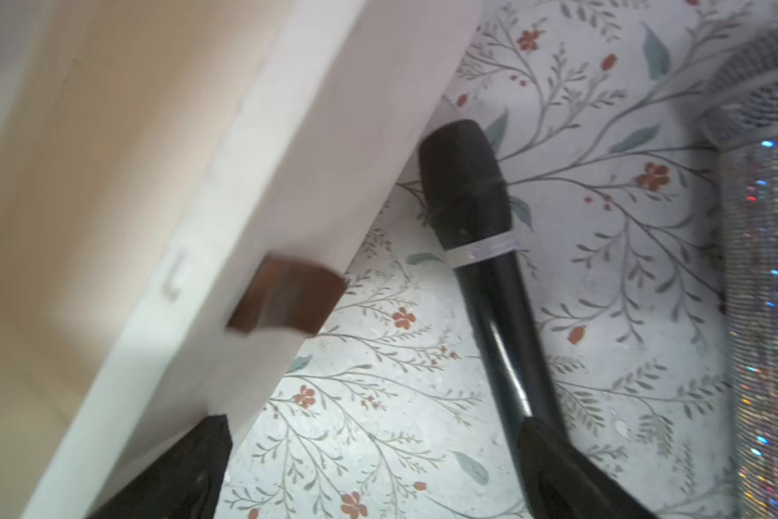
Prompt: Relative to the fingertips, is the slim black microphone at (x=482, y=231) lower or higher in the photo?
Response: Higher.

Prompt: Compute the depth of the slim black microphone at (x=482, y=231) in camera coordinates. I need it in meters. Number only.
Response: 0.158

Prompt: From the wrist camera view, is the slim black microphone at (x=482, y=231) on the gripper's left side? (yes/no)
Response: No.

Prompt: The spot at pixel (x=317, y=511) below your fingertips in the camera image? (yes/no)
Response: Yes.

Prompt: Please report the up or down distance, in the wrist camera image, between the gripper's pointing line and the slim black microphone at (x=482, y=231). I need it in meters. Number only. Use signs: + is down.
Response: -0.031

